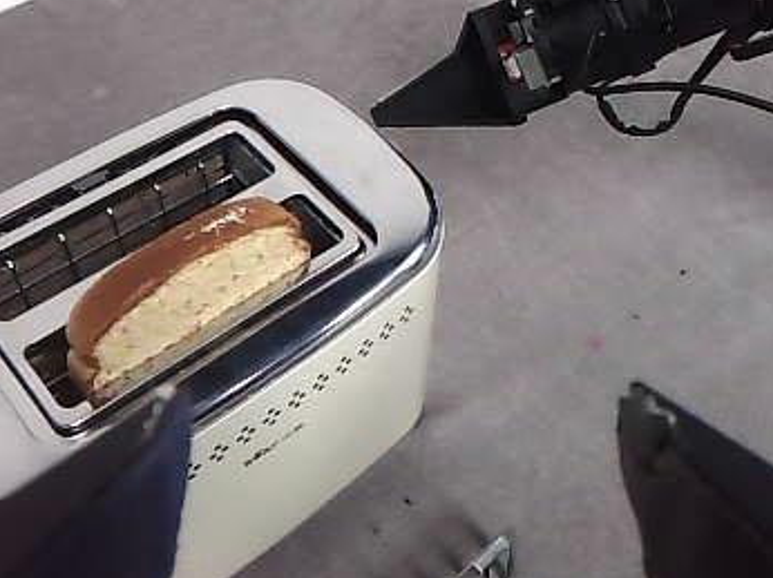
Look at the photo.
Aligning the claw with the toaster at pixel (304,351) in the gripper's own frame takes 4.3 cm left and 13.0 cm down.
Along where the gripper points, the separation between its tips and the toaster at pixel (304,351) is 26.3 cm.
